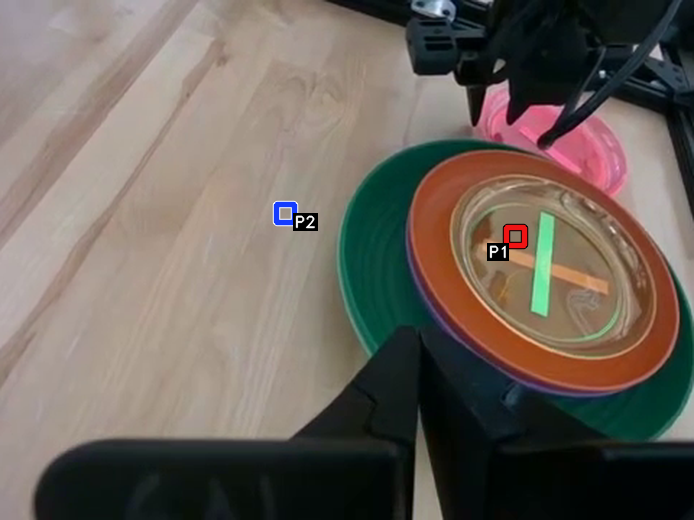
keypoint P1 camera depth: 0.352 m
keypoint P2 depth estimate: 0.356 m
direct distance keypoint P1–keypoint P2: 0.175 m
